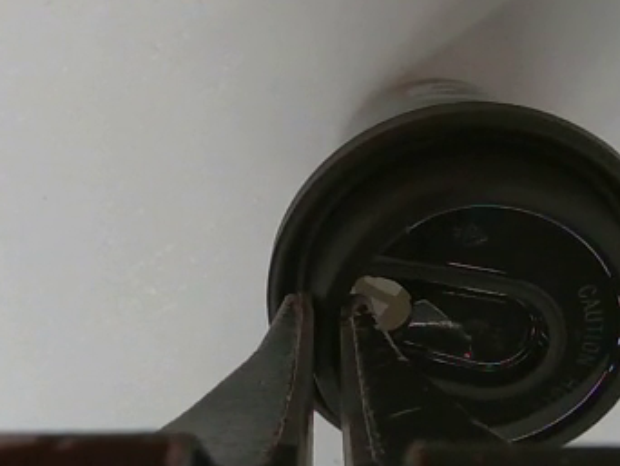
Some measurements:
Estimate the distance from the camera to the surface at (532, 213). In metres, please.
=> 0.14 metres
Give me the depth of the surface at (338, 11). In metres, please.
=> 0.22 metres
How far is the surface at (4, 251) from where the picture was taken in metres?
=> 0.25 metres
